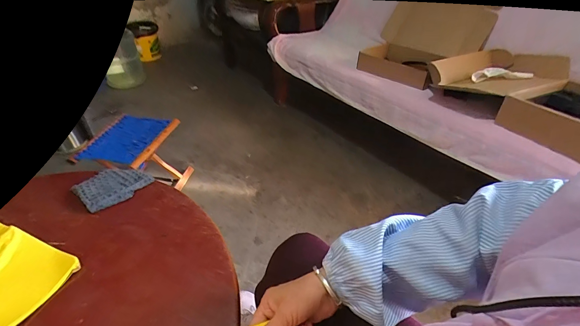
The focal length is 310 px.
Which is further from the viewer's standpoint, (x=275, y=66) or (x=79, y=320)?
(x=275, y=66)

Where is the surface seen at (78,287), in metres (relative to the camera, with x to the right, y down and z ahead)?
(-0.336, 0.198, 0.485)

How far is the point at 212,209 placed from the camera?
129.4cm

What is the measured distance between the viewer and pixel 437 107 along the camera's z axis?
1.104 metres

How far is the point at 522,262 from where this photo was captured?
23.5 centimetres

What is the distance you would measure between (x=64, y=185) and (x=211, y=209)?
25.98 inches

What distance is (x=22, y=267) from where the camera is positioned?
50.1 centimetres

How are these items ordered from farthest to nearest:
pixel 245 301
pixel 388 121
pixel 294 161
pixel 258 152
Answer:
pixel 258 152 → pixel 294 161 → pixel 388 121 → pixel 245 301

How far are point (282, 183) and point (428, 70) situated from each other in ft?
2.508

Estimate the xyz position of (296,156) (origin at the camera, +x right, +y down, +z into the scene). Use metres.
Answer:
(0.030, -0.035, 1.523)

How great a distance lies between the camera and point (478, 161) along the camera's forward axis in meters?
1.034

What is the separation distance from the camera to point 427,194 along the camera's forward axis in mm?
1492

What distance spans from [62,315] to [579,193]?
64.5 cm

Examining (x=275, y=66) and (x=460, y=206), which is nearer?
(x=460, y=206)

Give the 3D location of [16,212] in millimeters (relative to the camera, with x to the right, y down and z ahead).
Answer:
(-543, 98, 607)

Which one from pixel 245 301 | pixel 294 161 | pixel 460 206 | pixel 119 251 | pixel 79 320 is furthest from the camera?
pixel 294 161

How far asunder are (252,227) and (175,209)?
66.6 centimetres

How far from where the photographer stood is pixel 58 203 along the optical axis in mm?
623

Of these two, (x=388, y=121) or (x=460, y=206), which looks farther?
(x=388, y=121)

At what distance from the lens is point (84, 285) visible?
1.597ft

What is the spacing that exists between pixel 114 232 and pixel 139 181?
142 millimetres

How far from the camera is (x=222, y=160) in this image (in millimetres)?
1543

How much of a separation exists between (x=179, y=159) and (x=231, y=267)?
110.3 centimetres
